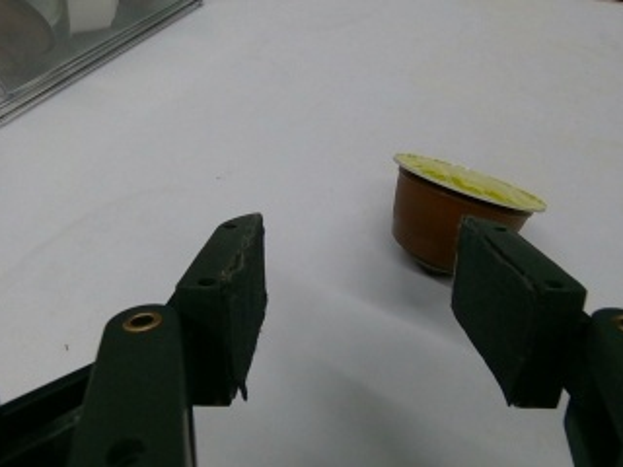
pixel (487, 431) range from camera: 0.125m
pixel (382, 125) depth: 0.224m
larger camera distance pixel (131, 181) or pixel (435, 275): Pixel (131, 181)
camera-to-pixel (0, 43) distance: 0.234m
pixel (131, 181) → pixel (435, 275) length: 0.148m
farther from camera (pixel (294, 141) vs pixel (45, 84)): Pixel (45, 84)
